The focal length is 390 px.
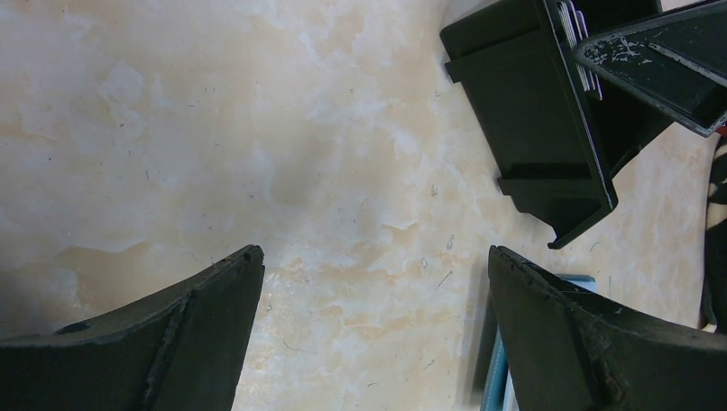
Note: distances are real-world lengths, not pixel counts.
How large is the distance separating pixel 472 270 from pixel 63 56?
0.25 meters

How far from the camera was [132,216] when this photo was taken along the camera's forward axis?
0.544 feet

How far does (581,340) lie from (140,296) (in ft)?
0.55

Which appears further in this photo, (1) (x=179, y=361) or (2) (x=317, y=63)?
(2) (x=317, y=63)

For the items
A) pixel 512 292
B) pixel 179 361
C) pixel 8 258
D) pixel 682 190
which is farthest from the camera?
pixel 682 190

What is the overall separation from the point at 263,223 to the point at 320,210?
31mm

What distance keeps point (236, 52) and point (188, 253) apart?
0.10 metres

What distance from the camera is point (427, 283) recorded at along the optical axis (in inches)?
9.96

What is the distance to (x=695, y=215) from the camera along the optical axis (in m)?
0.49

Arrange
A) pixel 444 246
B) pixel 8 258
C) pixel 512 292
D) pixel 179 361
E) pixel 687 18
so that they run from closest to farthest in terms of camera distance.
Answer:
pixel 179 361, pixel 512 292, pixel 8 258, pixel 687 18, pixel 444 246

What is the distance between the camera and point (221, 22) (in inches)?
7.11

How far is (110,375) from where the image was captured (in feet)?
0.22

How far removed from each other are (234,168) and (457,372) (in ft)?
0.67

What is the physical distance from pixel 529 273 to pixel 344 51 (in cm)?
15.7

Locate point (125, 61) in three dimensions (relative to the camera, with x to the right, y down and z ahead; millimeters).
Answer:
(-98, -59, 162)

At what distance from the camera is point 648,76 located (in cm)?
19.9

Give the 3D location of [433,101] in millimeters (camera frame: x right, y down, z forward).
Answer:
(45, -67, 249)

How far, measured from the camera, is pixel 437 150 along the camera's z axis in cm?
25.3

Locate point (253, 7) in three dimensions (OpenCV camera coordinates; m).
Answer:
(-0.053, -0.095, 0.188)

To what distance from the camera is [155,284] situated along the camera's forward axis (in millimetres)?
171

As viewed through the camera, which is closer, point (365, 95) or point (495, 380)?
point (365, 95)

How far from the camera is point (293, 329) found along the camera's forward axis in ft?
0.68
